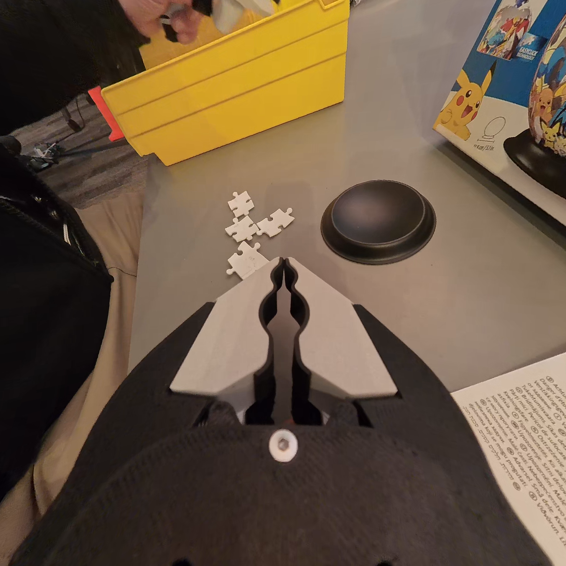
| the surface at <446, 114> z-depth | 206 mm. |
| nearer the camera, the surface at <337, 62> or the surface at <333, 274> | The surface at <333, 274>. |
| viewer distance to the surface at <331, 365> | 71 mm. |
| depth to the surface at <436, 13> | 373 mm. |
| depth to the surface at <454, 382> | 134 mm. |
